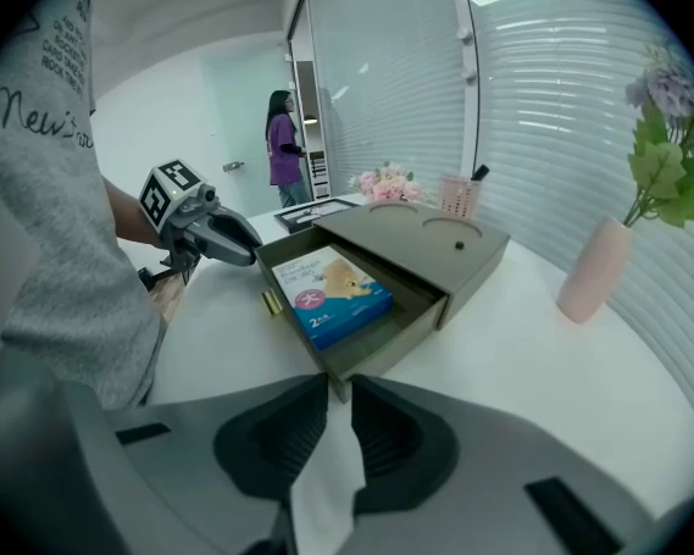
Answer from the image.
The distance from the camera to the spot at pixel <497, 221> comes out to 34 centimeters.
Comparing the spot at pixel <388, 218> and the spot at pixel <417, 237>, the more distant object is the spot at pixel <388, 218>.
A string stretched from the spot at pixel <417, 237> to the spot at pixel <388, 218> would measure 7 centimeters.
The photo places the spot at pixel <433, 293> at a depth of 19 centimeters.
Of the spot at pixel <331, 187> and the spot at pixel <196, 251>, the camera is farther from the spot at pixel <331, 187>.
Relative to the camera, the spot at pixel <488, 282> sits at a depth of 21 centimeters.
